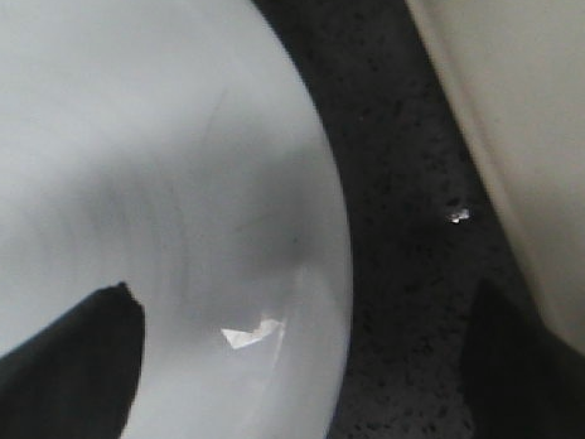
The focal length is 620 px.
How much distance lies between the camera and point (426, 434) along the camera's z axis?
5.81 inches

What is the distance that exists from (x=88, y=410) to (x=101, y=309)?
0.016 metres

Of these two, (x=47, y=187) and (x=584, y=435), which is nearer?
(x=584, y=435)

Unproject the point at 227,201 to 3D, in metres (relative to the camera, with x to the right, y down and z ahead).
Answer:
(-0.015, -0.004, 0.148)

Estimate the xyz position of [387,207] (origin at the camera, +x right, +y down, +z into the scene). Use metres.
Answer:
(0.022, -0.003, 0.142)

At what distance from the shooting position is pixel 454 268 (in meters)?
0.141

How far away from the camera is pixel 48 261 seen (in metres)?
0.157

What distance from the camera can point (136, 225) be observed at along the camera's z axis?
0.152 m

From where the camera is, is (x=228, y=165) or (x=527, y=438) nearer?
(x=527, y=438)

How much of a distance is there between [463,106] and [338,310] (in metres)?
0.055

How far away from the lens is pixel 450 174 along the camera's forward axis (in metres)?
0.138

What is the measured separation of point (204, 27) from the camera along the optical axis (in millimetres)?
143

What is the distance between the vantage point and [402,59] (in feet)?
0.448

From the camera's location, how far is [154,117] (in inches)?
5.80

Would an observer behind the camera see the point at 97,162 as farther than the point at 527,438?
Yes

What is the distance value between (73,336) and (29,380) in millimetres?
13

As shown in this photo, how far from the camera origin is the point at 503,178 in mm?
136

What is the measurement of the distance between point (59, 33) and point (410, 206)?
0.093 meters

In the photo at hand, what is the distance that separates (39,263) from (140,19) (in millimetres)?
65

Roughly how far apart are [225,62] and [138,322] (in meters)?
0.062

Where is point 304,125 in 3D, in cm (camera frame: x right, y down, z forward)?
(0.3, -2.2, 14.2)
